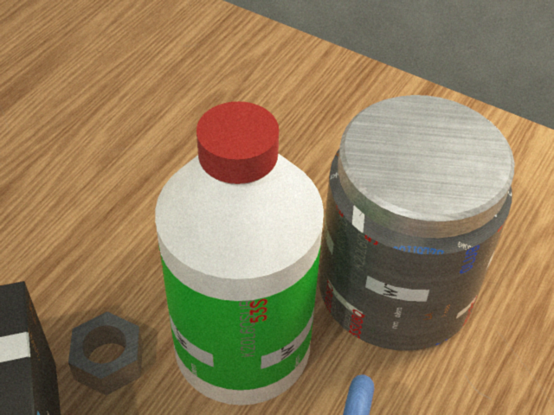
Q: Depth to the nut @ (100, 336), please. (in m)
A: The nut @ (100, 336) sits about 0.401 m away.
Q: What depth would a depth sensor at the camera report for the point at (241, 135) (m)?
A: Looks like 0.293 m.
Q: Please tell me the depth of the jar @ (413, 220) as seen from the camera. (in m)
A: 0.331 m or so.
Q: Do you think the point at (219, 42) or the point at (263, 269) is closer to the camera?
A: Looks like the point at (263, 269).
